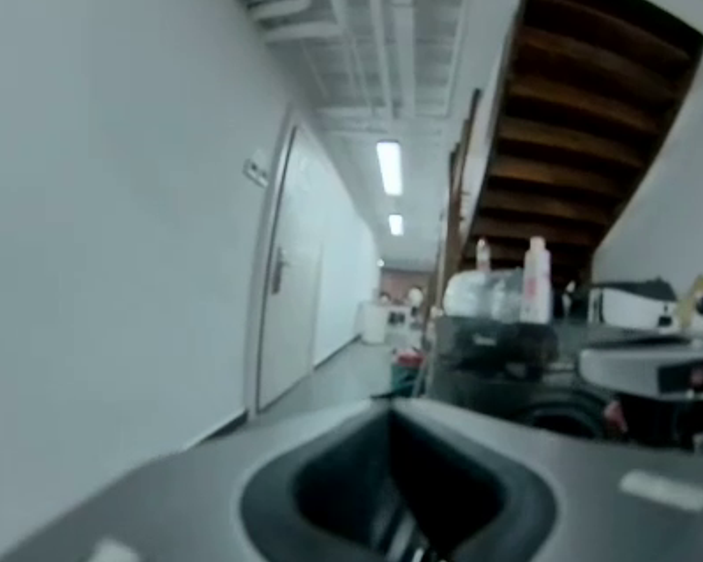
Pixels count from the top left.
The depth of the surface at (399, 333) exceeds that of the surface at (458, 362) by 3.40 m.
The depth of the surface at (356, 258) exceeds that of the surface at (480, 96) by 2.43 m.
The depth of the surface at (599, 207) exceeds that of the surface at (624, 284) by 0.48 m.
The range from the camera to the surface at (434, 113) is 1.92 m.
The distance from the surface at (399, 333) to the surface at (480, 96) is 3.25 m.
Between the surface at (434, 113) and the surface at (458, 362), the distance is 2.16 m.
